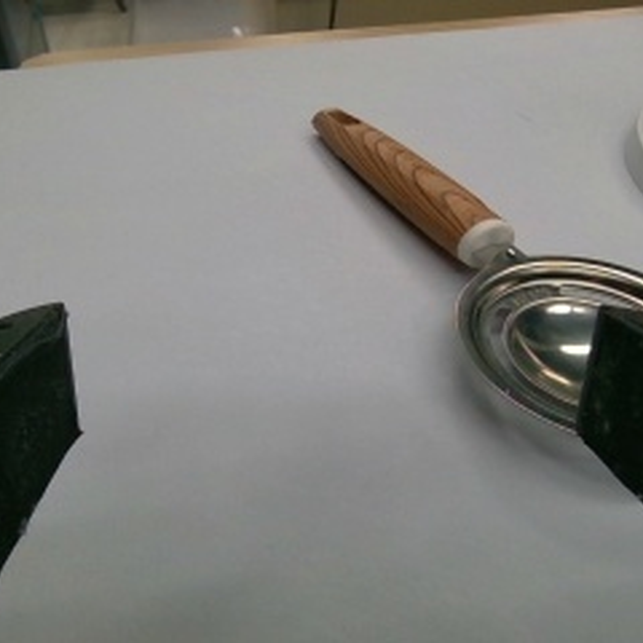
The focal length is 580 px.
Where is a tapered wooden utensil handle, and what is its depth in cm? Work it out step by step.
Position in the image: (432, 199)
Edges: (391, 205), (427, 162)
Apparent size = sqrt((427 - 391)**2 + (205 - 162)**2) = 56 px
Actual size ~ 2.0 cm
Depth = focal length * actual size / apparent size = 580 * 2.0 / 56 = 20.7 cm
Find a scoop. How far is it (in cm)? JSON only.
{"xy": [529, 301], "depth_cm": 16.8}
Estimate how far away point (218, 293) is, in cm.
19.6
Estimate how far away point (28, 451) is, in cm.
8.2
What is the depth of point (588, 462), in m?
0.144
